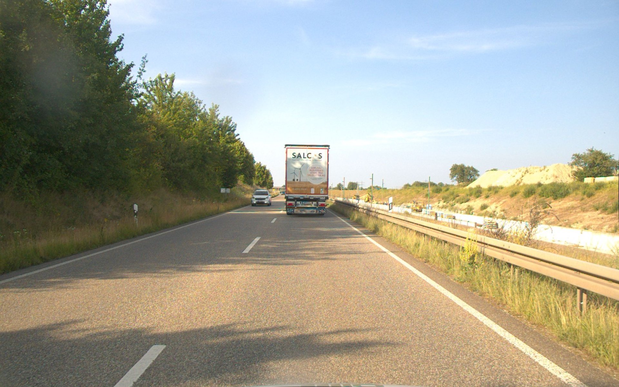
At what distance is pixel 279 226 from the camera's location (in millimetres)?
22530

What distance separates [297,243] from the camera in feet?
50.9

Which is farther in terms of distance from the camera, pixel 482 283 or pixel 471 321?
pixel 482 283

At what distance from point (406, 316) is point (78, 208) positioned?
1838cm

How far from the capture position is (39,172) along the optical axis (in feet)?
62.6

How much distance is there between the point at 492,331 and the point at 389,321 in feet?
3.82

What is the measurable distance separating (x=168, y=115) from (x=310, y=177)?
57.0 ft

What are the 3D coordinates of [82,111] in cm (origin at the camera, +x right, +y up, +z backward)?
(-989, 320, -2217)

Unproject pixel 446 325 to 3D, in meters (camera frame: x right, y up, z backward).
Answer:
(1.54, -1.51, -6.11)

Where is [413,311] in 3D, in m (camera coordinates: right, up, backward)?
(1.31, -1.53, -6.89)

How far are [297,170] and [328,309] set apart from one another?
22.8m

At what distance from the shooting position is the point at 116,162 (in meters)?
25.5

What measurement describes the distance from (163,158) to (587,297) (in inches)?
1429

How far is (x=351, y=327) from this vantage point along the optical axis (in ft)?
19.8

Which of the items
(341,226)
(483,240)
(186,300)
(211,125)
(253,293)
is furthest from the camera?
(211,125)

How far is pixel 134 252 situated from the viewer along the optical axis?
13203 millimetres

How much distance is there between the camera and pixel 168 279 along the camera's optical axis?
916 cm

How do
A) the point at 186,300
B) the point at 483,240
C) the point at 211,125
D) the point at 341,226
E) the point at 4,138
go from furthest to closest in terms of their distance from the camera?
the point at 211,125 > the point at 341,226 > the point at 4,138 > the point at 483,240 > the point at 186,300

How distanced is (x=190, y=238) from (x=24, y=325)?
35.9 feet

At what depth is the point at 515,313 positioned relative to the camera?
6.69 m

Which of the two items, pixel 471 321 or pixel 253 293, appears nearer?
pixel 471 321

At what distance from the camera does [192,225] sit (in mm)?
23283

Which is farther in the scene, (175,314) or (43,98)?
(43,98)
